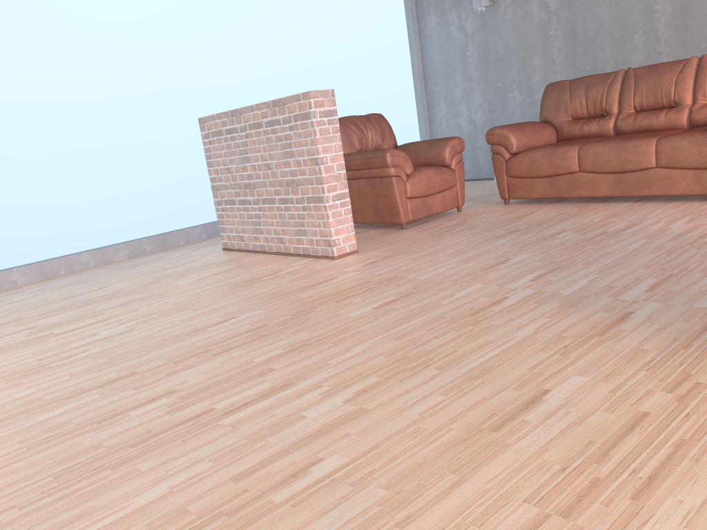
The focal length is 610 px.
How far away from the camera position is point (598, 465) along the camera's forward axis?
4.33 feet

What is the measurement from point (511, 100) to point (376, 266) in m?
4.09

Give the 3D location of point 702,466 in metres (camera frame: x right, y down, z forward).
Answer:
(0.72, 0.42, 1.27)

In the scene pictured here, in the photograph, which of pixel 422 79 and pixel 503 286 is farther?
pixel 422 79

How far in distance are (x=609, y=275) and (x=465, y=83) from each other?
502cm

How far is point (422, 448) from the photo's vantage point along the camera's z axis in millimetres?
1493

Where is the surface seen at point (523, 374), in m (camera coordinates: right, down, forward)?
(0.51, 0.33, 1.83)

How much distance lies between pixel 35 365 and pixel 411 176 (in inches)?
117

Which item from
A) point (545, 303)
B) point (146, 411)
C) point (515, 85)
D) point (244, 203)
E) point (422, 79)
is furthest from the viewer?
point (422, 79)

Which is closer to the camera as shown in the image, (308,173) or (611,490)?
(611,490)

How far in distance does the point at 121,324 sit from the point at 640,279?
246 centimetres

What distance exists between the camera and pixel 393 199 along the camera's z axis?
4611 millimetres

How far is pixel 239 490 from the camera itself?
1.43 m

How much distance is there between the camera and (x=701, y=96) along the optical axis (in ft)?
14.7

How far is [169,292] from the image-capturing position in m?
3.69

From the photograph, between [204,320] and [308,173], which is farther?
[308,173]

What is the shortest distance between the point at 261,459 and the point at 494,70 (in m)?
6.24

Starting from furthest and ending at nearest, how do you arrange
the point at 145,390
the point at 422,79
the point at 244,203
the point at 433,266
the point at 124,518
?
the point at 422,79
the point at 244,203
the point at 433,266
the point at 145,390
the point at 124,518

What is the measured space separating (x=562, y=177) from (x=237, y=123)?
8.14 feet

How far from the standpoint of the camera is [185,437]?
1744mm

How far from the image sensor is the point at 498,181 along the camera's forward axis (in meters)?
5.14

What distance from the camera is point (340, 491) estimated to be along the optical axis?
137cm

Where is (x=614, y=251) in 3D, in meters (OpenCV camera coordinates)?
(1.32, -0.07, 3.10)
